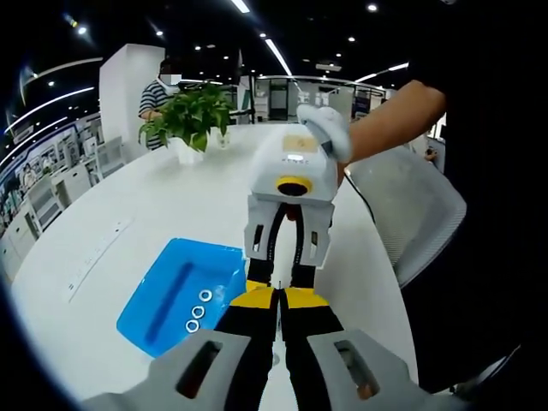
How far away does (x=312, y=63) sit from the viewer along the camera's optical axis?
13.371 feet

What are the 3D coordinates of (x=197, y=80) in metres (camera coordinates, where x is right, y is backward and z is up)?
(-2.123, -3.599, 3.299)

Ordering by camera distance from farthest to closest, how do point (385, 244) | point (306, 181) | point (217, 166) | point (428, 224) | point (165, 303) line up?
point (217, 166)
point (385, 244)
point (428, 224)
point (165, 303)
point (306, 181)

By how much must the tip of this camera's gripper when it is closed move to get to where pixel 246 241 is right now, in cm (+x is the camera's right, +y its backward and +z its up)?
(-3.4, -5.8, 2.3)

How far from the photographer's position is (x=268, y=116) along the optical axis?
558.7 cm

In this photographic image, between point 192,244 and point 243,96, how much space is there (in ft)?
6.48

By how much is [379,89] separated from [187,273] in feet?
22.10

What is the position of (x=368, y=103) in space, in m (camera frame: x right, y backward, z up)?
(3.014, -4.740, 3.392)

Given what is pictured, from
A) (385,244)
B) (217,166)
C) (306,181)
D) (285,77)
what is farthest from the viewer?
(285,77)

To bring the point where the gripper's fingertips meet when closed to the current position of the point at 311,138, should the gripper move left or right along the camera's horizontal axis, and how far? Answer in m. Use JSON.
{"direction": "right", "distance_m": 0.021}

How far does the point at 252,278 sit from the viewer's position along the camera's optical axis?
0.16 m

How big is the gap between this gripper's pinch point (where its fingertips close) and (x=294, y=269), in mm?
47

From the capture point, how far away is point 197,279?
23.4 cm

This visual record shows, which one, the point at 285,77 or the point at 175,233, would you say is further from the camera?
the point at 285,77

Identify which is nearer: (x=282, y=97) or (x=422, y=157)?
(x=422, y=157)

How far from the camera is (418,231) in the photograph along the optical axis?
252mm

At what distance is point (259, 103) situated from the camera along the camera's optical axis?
542.7 centimetres

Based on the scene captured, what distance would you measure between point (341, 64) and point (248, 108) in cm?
426.4

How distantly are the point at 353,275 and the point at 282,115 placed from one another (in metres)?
6.14

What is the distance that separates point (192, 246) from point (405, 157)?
50.1 cm

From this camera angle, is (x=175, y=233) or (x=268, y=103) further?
(x=268, y=103)

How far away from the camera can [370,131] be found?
0.715 ft

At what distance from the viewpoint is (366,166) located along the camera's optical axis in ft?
1.67

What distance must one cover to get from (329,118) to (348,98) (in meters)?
6.30

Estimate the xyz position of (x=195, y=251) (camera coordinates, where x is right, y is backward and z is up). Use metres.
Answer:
(-0.120, -0.239, -0.067)

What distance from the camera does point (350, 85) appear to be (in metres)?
4.62

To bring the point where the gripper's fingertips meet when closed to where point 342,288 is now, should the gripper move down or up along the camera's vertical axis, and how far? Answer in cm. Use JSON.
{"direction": "down", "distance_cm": 6.0}
